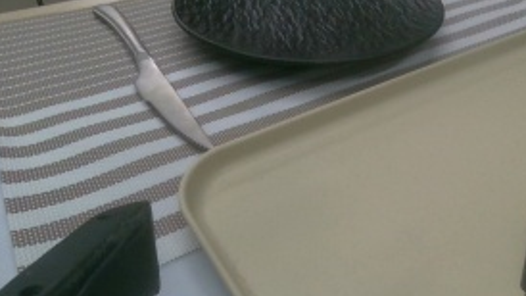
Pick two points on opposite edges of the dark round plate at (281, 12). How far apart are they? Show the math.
True size ≈ 19.9 cm
Edges: (173, 12), (442, 12)
Size in pixels = 442 - 173 = 269 px
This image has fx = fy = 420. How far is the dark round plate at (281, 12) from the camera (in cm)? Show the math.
Depth = focal length * true size / size in pixels = 420 * 19.9 / 269 = 31.1 cm
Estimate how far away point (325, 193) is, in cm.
20.6
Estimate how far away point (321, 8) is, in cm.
34.4
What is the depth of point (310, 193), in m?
0.206
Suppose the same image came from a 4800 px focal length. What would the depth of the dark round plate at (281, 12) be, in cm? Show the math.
Depth = focal length * true size / size in pixels = 4800 * 19.9 / 269 = 355.1 cm
